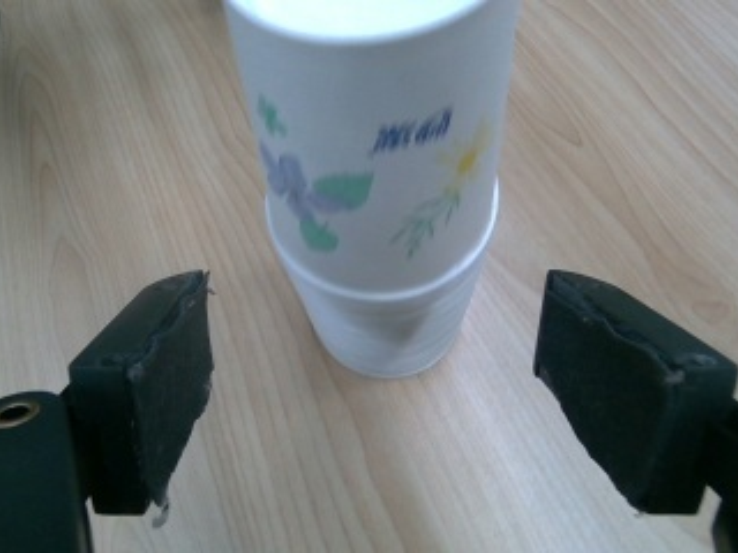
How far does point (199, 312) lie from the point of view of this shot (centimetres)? Depth: 8.9 centimeters.
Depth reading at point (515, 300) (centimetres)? Roughly 24.6 centimeters from the viewpoint.
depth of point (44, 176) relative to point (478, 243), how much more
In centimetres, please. The gap is 14.8 centimeters.
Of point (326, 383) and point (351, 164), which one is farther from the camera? It's point (326, 383).
